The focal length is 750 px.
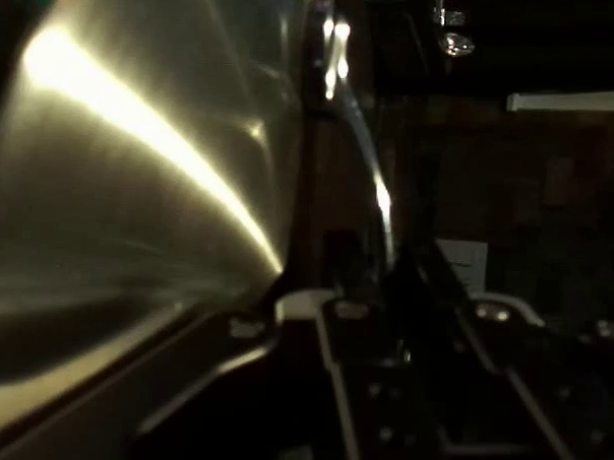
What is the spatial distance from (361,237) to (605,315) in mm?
1247

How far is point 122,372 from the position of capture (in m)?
0.110

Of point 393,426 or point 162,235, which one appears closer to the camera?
point 393,426

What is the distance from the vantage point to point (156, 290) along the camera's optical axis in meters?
0.127

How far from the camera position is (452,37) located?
1330 millimetres

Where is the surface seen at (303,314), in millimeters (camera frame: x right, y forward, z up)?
(-1, 135, -15)

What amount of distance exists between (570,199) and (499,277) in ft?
0.616

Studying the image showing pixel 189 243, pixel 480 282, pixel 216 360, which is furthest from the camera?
pixel 480 282

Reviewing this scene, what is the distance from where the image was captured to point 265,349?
4.63 inches

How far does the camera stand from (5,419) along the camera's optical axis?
10.3cm

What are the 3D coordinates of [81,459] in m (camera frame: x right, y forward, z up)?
(-0.027, 0.090, -0.028)

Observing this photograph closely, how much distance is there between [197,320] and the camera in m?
0.134

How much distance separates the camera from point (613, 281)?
4.320ft

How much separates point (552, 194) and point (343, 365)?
1.362 meters

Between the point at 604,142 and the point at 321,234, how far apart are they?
134.4cm

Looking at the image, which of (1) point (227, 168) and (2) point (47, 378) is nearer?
(2) point (47, 378)

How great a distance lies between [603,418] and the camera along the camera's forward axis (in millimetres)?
97

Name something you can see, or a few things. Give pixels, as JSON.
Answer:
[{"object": "thin wire handle", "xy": [379, 183]}]
